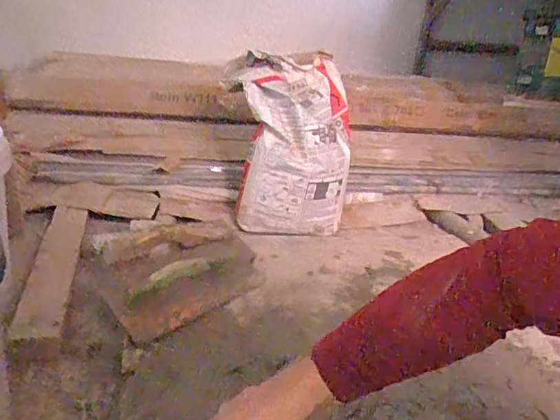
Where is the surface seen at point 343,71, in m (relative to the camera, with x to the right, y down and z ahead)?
(0.163, -0.354, 1.248)

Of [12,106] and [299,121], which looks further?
[12,106]

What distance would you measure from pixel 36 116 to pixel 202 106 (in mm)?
399

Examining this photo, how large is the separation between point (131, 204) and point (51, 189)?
16.9cm

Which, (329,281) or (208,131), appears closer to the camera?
(329,281)

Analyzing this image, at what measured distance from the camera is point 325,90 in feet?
3.214

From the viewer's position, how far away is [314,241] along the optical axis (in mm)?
1074

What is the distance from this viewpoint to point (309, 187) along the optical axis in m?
1.005

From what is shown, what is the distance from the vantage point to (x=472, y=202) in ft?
4.096

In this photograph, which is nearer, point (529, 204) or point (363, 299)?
point (363, 299)

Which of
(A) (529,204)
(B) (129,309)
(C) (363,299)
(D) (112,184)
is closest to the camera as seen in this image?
(B) (129,309)

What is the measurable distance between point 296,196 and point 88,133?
56.7 cm

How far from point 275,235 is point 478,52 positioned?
2.400 feet

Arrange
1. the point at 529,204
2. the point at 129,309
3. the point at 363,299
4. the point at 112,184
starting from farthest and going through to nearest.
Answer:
1. the point at 529,204
2. the point at 112,184
3. the point at 363,299
4. the point at 129,309

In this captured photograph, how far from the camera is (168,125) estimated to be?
3.902ft

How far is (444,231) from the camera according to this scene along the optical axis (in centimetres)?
116.7

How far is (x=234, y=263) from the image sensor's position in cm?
92.4

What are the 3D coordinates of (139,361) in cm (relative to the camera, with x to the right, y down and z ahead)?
(-20.7, 22.3, 71.5)

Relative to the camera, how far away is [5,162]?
0.817 metres

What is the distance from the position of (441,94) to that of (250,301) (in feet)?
2.707

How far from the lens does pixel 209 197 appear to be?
1.133 meters

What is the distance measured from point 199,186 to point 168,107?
0.885ft

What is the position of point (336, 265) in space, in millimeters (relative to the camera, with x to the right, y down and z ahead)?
(118, 115, 1009)
